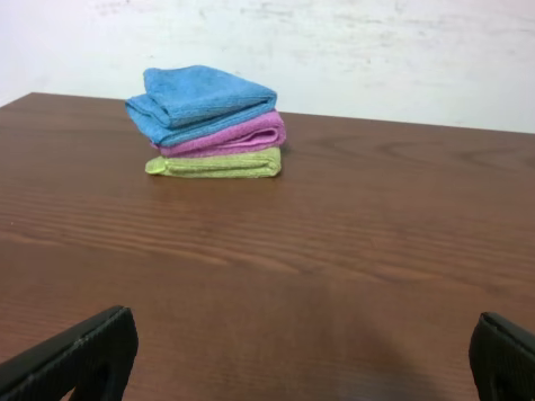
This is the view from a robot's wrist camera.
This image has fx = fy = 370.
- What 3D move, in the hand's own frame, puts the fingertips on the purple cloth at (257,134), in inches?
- 2.1 in left, 2.2 in down and 14.5 in forward
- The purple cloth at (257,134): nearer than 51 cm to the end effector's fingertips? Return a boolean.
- True
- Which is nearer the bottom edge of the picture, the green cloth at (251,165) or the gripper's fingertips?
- The gripper's fingertips
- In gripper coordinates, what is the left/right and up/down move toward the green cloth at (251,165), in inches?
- 2.3 in left and 3.2 in down
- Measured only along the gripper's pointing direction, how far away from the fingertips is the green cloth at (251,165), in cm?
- 33.4 cm
